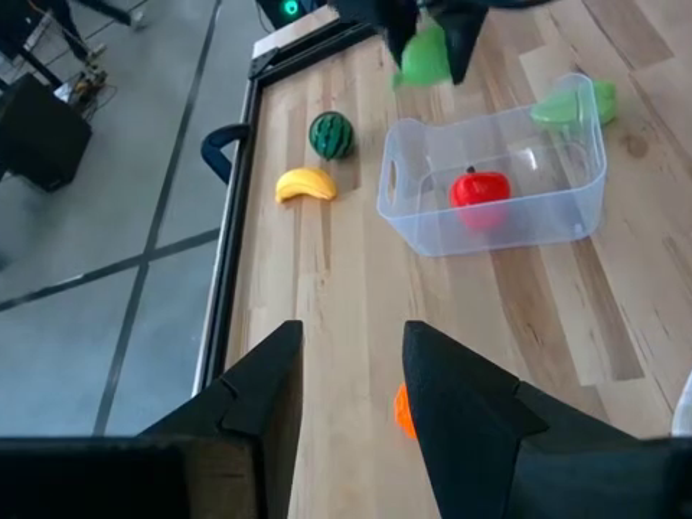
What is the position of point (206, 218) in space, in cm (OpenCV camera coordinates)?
(-67.0, -19.7, 220.8)

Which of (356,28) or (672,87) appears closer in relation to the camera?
(672,87)

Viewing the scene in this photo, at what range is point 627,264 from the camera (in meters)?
0.41

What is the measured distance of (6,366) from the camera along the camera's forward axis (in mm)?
2320

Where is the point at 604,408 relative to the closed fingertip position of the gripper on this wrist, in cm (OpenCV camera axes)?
(19.2, 9.4, 25.3)

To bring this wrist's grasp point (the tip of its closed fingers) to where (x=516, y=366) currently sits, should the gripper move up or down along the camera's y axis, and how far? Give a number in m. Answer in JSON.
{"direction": "down", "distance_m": 0.072}

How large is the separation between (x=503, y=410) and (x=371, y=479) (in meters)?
0.39

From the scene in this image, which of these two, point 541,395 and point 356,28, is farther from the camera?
point 356,28

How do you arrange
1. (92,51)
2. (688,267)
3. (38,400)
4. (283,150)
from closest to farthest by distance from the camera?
(688,267) → (283,150) → (38,400) → (92,51)

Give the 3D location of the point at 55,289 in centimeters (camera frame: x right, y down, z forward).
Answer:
(-162.9, 16.6, 250.7)

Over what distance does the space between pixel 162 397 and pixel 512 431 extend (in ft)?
6.20

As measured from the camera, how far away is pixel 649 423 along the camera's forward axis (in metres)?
0.35

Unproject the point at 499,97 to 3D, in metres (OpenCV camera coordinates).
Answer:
(0.186, -0.197, 0.580)

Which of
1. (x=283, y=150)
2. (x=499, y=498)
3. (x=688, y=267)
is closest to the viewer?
(x=499, y=498)

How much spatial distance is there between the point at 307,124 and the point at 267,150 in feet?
0.25

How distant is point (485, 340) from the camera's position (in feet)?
1.41

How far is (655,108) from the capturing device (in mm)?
476

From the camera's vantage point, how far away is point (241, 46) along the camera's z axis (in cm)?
303.3

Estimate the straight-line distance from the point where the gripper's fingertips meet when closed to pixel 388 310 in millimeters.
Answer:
386

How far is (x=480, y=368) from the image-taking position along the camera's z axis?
0.270 feet

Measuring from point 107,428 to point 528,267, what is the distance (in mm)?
1856

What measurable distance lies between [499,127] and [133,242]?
89.65 inches

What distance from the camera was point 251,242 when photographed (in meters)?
0.65

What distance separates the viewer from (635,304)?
0.39 m

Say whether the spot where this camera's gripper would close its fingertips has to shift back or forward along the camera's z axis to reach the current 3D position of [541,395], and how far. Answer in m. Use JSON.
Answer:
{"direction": "back", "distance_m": 0.037}

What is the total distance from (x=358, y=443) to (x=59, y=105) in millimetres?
3589

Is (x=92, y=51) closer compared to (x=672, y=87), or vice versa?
(x=672, y=87)
